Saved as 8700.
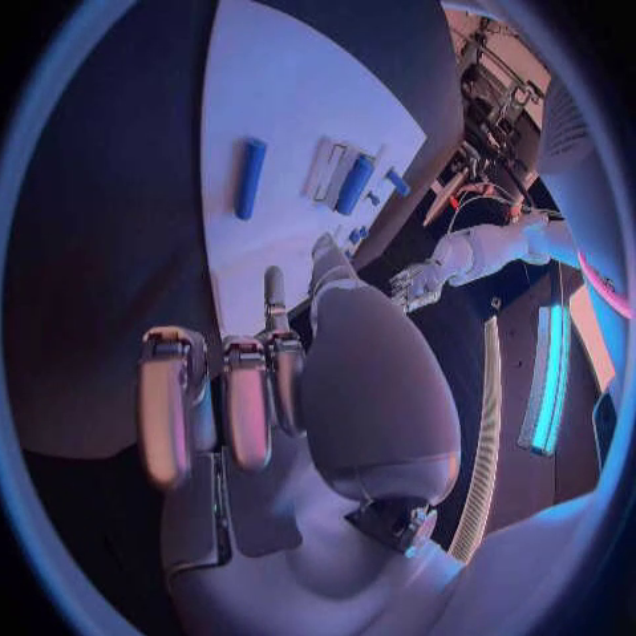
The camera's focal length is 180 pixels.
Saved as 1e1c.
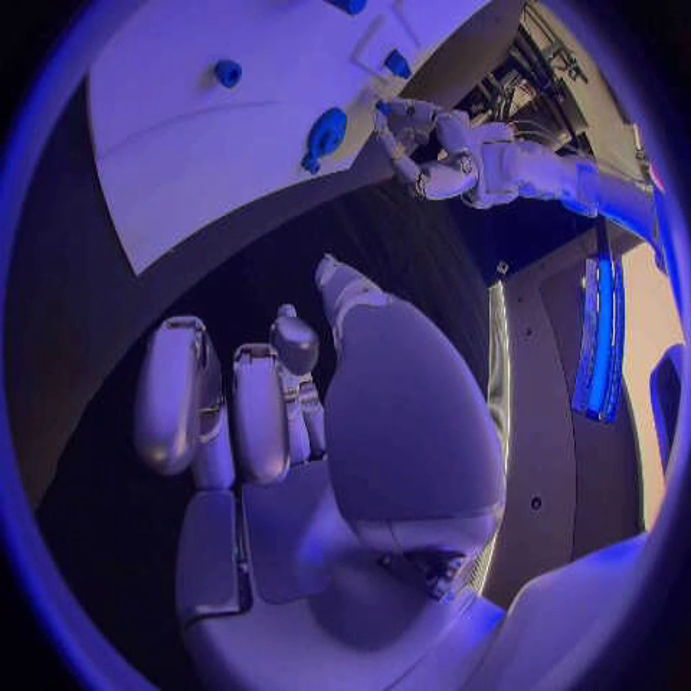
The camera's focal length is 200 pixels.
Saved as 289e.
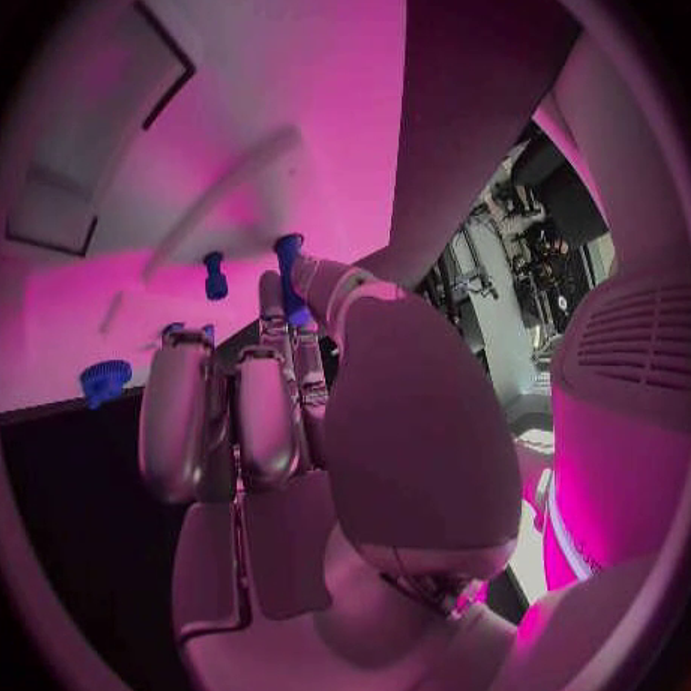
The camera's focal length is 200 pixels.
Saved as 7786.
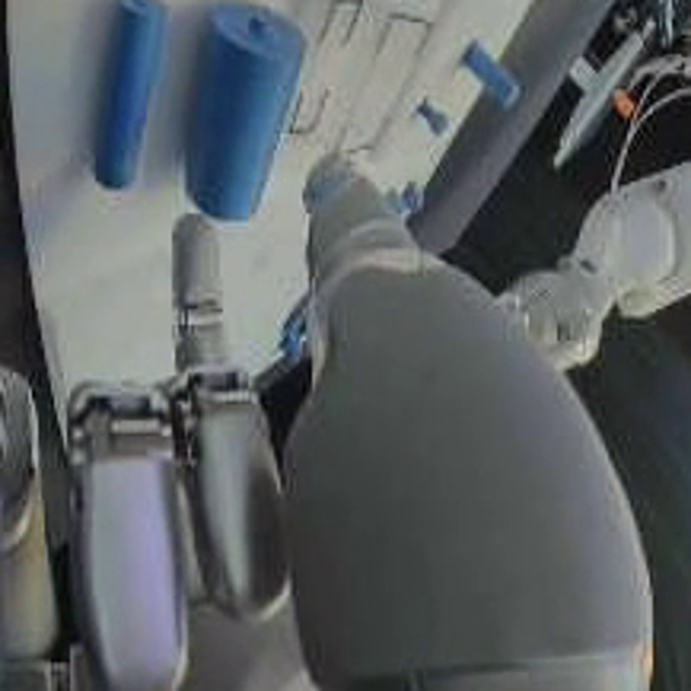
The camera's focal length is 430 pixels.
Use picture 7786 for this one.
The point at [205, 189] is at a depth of 0.152 meters.
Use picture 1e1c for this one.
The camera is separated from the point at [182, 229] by 0.136 meters.
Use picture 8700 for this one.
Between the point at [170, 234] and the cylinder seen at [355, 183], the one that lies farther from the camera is the cylinder seen at [355, 183].
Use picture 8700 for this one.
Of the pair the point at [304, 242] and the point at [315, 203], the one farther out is the point at [304, 242].
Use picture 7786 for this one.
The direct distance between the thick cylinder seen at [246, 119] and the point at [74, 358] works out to 0.128 meters.
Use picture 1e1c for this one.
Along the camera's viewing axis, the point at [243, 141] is 0.122 meters out.
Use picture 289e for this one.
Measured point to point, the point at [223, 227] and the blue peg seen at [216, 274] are 0.023 meters apart.
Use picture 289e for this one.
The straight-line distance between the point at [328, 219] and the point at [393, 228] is 0.092 meters.
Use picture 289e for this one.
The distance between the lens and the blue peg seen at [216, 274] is 0.096 meters.
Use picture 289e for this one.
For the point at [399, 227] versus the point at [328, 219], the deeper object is the point at [399, 227].
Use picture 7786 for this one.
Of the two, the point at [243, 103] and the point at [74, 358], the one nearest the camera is the point at [243, 103].
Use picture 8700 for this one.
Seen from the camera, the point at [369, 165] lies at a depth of 0.169 meters.
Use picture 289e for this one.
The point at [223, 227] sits 0.085 meters from the camera.
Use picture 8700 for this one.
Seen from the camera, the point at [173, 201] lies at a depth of 0.087 meters.
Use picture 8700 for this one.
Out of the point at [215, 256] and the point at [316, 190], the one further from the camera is the point at [316, 190].
